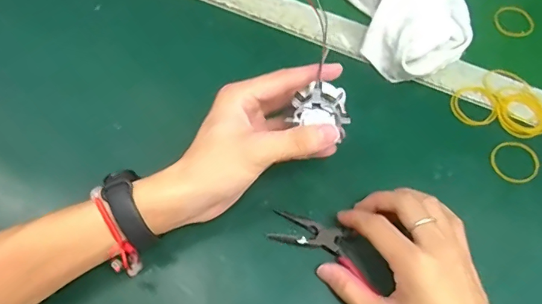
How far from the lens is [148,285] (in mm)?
362

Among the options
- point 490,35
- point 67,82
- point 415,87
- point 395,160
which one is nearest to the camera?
point 395,160

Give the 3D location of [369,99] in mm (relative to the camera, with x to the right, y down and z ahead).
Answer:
(86, -46, 401)

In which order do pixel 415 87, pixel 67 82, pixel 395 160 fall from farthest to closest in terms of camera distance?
pixel 67 82
pixel 415 87
pixel 395 160

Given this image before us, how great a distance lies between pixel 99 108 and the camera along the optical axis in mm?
591

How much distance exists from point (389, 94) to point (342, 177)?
9.4 cm

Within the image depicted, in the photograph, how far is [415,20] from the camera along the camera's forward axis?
0.415m

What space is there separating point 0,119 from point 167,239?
1.080ft

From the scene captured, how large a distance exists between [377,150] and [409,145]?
0.096ft

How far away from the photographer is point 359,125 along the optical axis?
38.6 cm

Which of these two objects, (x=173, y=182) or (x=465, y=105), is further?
(x=465, y=105)

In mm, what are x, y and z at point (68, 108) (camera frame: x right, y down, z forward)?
(-256, -55, 582)

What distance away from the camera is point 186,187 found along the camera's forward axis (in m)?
0.308

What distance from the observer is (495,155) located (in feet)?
1.275

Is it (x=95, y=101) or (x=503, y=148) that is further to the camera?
(x=95, y=101)

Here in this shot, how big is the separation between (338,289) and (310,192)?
8.2cm

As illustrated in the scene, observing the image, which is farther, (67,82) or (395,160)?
(67,82)

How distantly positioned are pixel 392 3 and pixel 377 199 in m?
0.192

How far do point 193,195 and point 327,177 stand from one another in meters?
0.118

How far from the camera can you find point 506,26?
469mm

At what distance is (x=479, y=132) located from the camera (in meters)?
0.398

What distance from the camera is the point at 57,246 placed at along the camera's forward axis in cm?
30.4

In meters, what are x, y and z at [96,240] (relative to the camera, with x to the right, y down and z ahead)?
(-0.118, 0.060, 0.311)
